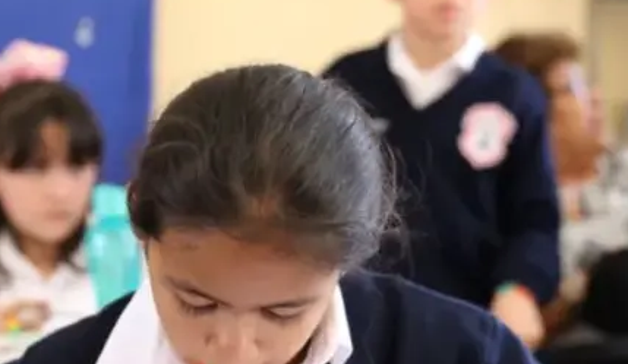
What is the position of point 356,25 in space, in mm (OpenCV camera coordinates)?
(103, -379, 3396)

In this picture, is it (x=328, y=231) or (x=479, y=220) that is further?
(x=479, y=220)

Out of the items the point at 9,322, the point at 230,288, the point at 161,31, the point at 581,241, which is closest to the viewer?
the point at 230,288

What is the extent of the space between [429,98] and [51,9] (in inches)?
45.2

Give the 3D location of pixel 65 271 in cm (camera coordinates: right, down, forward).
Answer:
(-40, 14, 224)

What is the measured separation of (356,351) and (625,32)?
2830 millimetres

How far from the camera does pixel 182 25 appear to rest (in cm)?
320

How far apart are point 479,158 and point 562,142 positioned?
0.59m

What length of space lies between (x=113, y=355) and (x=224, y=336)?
0.12 metres

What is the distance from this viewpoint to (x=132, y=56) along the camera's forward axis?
310cm

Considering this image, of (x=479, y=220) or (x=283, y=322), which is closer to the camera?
(x=283, y=322)

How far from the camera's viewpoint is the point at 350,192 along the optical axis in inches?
38.7

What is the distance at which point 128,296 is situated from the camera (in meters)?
1.09

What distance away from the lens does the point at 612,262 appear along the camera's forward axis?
2.12 meters

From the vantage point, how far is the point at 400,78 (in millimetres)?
2211

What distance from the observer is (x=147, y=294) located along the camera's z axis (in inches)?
40.9

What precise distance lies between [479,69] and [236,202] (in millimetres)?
1328

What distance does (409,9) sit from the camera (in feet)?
7.30

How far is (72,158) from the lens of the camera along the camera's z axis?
2.25m

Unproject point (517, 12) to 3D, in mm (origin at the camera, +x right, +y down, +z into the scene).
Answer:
(518, -432, 3572)

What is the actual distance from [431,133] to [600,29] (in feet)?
5.43

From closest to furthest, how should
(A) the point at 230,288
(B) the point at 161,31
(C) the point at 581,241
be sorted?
(A) the point at 230,288 < (C) the point at 581,241 < (B) the point at 161,31

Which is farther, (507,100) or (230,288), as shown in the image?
(507,100)
